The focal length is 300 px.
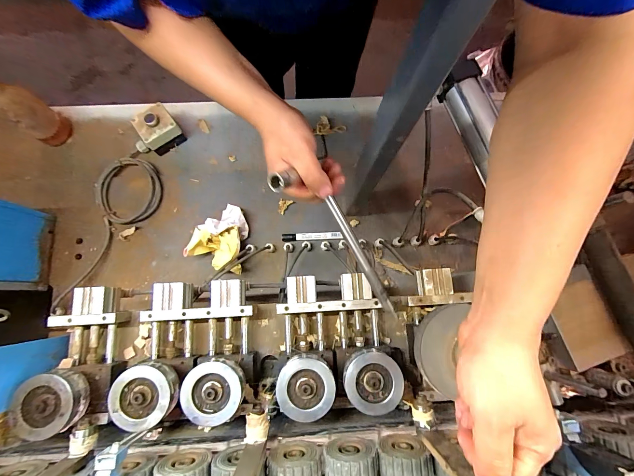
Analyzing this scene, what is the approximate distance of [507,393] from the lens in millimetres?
216

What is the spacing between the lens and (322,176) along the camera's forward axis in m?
0.33

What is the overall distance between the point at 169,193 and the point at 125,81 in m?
1.12

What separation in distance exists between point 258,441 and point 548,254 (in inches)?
13.73

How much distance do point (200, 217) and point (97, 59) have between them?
130.5cm

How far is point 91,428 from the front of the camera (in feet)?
1.14

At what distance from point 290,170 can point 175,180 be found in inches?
17.35

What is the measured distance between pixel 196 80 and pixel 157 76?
1260 mm

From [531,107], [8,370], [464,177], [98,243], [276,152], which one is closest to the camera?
[531,107]

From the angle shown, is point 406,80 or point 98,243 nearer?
point 406,80

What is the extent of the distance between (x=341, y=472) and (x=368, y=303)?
0.21m

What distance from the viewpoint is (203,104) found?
0.71 metres

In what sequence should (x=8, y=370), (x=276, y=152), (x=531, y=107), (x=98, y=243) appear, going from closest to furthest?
(x=531, y=107)
(x=276, y=152)
(x=8, y=370)
(x=98, y=243)

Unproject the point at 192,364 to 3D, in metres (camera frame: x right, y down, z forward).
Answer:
(-0.182, 0.184, 0.431)

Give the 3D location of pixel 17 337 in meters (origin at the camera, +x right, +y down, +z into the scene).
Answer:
(-0.541, 0.180, 0.534)

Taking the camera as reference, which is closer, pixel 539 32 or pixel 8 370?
pixel 539 32

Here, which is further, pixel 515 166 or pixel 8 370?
pixel 8 370

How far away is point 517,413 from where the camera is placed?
21.3 cm

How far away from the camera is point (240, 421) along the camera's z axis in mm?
399

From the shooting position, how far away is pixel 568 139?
0.734 ft

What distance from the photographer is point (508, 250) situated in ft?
0.81

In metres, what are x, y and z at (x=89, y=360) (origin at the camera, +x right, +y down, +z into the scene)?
(-0.337, 0.182, 0.438)

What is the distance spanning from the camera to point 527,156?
0.24 metres
